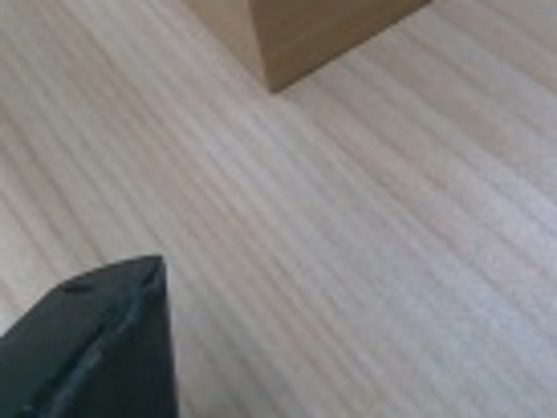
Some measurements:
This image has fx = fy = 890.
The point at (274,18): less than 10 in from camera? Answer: Yes
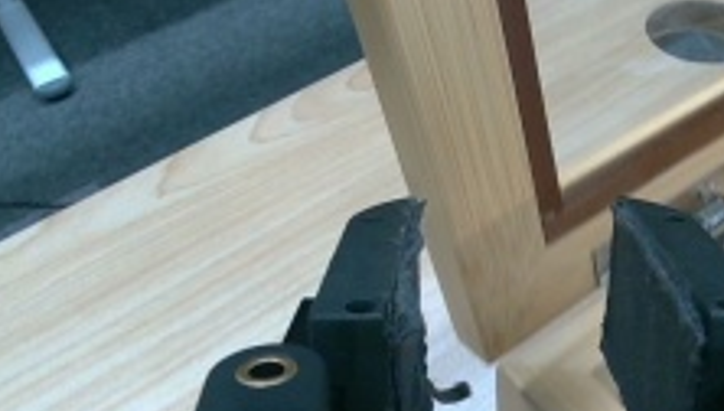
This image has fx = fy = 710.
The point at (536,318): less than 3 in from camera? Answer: No
